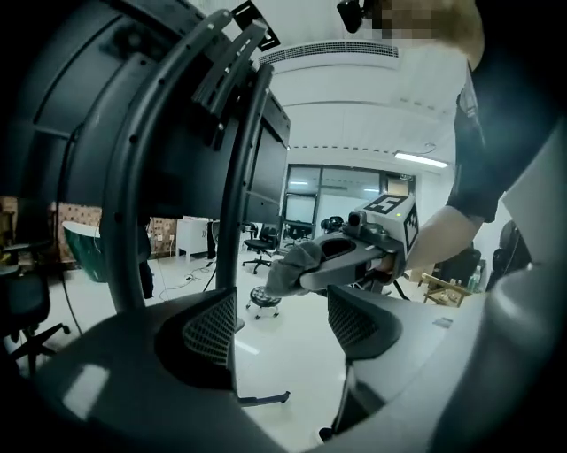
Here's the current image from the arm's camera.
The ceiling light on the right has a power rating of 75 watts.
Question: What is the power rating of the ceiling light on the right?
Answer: The ceiling light on the right is rated at 75 watts.

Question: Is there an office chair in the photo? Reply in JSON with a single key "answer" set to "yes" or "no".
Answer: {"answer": "yes"}

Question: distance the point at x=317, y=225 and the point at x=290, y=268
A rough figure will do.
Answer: 3566 mm

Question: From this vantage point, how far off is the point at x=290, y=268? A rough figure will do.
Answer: 125 mm

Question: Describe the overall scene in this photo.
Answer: This is a wide, fisheye view of a bright room with white walls and a pale floor, seen past two dark gripper jaws. Black monitor-like panels on a stand fill the left side, and a person on the right holds a grey device with a black-and-white marker on it. Office chairs and a glass partition can be seen in the background.

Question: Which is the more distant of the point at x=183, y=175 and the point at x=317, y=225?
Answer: the point at x=317, y=225

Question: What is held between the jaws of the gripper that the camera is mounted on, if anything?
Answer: Nothing that can be seen

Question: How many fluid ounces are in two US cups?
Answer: There are 16 US fluid ounces in two US cups.

